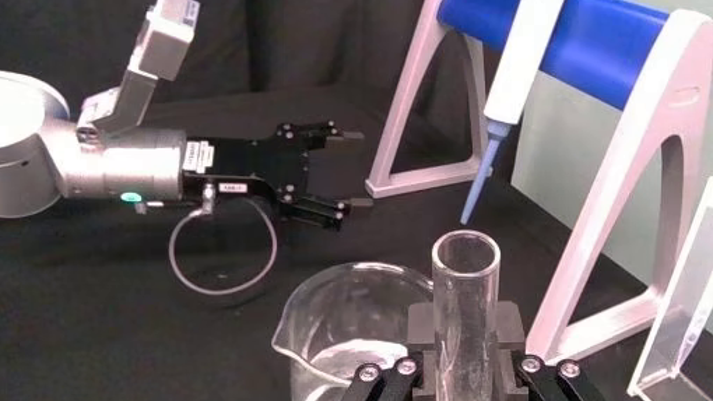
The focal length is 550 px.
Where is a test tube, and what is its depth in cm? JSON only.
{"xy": [464, 253], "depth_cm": 14.3}
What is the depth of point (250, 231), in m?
0.549
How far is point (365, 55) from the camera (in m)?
0.935
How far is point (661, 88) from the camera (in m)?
0.343
